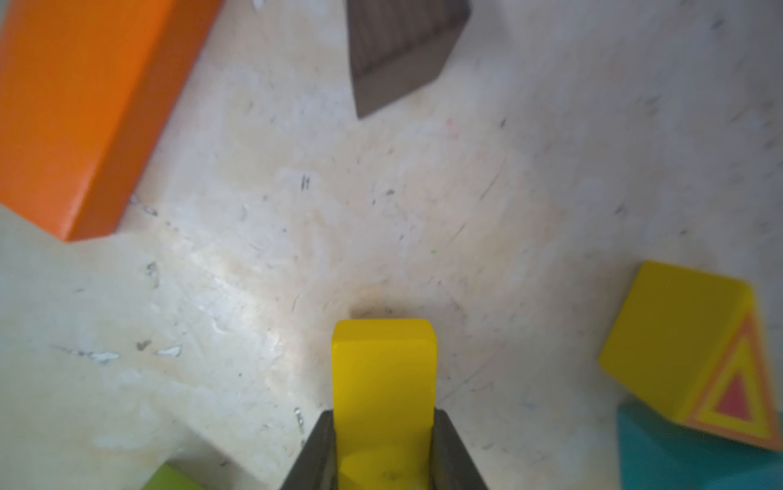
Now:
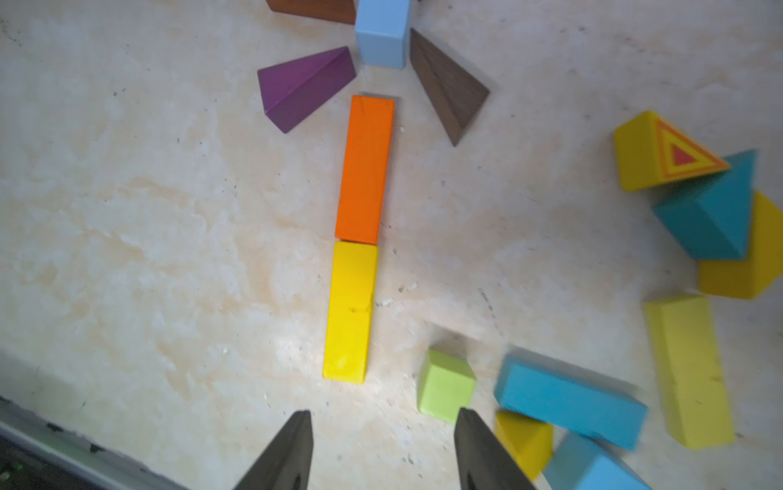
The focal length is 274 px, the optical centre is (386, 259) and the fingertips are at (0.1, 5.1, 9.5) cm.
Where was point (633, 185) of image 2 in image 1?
[622, 380]
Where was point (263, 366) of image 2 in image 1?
out of view
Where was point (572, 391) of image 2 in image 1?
out of view
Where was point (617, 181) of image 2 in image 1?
[598, 346]
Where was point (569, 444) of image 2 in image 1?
out of view
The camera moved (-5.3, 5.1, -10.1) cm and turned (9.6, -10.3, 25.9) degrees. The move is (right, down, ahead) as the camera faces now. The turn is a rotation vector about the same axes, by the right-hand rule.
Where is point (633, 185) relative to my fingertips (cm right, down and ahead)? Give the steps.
Same point in image 1: (622, 380)
Lens distortion: small
Corrected for the turn = (622, 380) rotated by (-9.6, 10.3, -25.9) degrees = (799, 304)
Shift in x = 799 − 633 = 166 px
Pixels from centre = 799 − 386 = 413 px
Depth = (focal length × move right − pixels from centre × move ahead) / shift = (274 × (-5.3) − 413 × (-10.1)) / 166 = (-1452.2 − (-4171.3)) / 166 = 2719.1 / 166 = 16.4 cm
Right of the camera ≈ 14.8 cm
Down from the camera ≈ -4.2 cm
From the fingertips = (right, down, depth) − fingertips = (14.8, -4.2, 16.4) − (0.1, 5.1, 9.5) = (14.7, -9.3, 6.9) cm
Would closing now pinch that exact spot? no
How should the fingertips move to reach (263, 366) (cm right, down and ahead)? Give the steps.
Same point in image 1: out of view, so can't triangulate
Estimated depth ≈ 20.8 cm
Right of the camera ≈ -9.3 cm
Down from the camera ≈ 7.5 cm
From the fingertips = (right, down, depth) − fingertips = (-9.3, 7.5, 20.8) − (0.1, 5.1, 9.5) = (-9.4, 2.4, 11.3) cm
Would closing now pinch that exact spot? no
